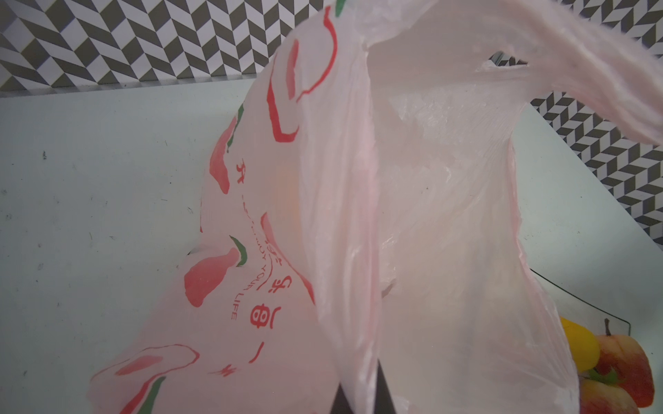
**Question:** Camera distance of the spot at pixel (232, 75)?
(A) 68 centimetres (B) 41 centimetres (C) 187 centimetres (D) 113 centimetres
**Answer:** B

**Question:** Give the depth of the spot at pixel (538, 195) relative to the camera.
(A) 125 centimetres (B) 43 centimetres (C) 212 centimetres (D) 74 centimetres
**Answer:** B

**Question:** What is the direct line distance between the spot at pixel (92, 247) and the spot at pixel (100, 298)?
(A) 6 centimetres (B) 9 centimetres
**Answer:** A

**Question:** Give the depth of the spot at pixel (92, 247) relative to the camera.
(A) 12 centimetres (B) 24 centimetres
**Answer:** B

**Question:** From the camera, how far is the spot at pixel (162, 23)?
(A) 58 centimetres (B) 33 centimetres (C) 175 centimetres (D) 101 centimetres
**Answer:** B

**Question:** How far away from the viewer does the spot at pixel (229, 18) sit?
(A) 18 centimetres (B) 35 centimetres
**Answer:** B

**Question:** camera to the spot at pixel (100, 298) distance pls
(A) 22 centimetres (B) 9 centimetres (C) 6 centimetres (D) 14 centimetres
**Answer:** A

